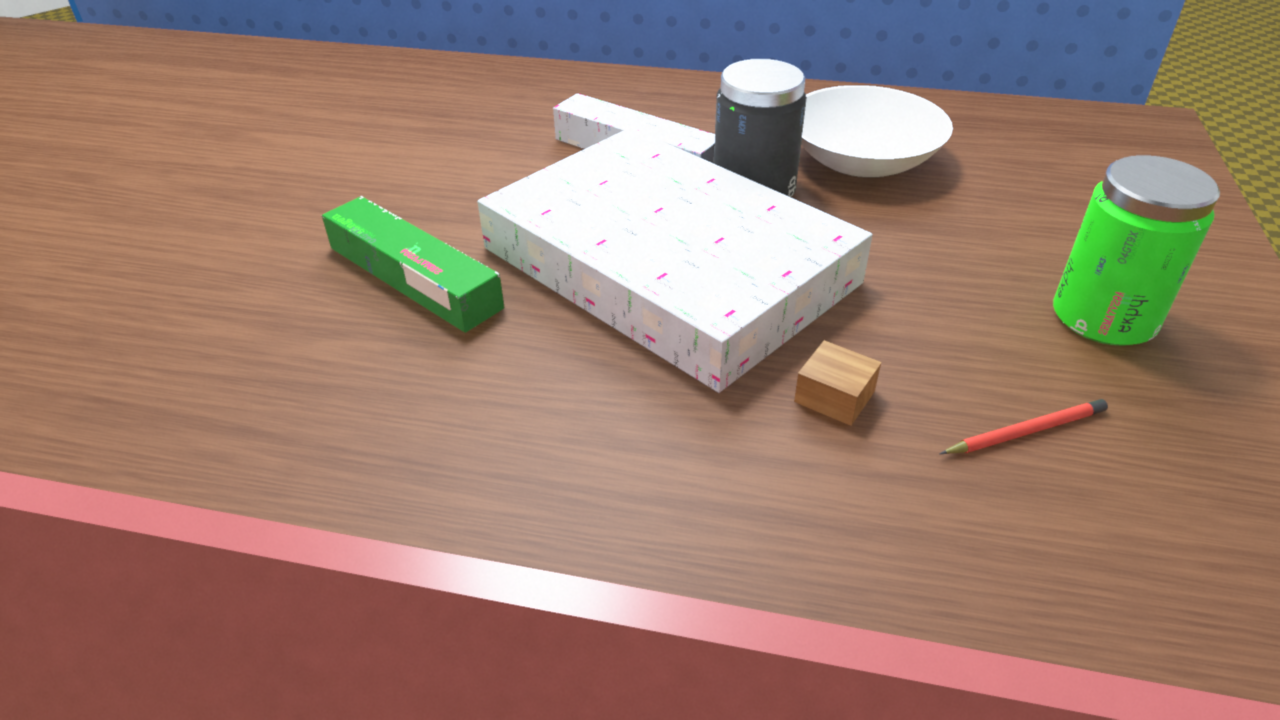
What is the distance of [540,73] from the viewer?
3.635 ft

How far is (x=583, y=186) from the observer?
79.4cm

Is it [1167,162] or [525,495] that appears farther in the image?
[1167,162]

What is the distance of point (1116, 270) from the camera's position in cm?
65.3

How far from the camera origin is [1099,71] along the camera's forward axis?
1186 millimetres

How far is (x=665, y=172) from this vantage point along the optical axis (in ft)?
2.66

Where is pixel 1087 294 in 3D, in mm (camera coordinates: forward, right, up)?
(679, 347, 51)

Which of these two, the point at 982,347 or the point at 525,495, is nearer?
the point at 525,495

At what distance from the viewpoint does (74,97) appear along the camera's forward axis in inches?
42.21

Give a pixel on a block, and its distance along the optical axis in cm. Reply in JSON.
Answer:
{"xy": [837, 382], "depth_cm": 62.5}

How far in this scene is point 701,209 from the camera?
76.2cm

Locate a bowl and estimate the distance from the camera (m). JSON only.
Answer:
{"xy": [872, 130], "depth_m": 0.960}

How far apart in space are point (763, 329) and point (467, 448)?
237 mm

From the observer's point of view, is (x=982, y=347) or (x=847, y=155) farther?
(x=847, y=155)

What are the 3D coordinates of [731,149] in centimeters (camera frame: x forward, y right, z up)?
(82.2, 8.6, 19.8)

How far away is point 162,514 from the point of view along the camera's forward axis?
0.44 metres

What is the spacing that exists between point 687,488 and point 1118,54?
3.188ft

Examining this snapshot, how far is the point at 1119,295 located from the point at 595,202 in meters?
0.43

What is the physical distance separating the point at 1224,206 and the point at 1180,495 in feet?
1.36
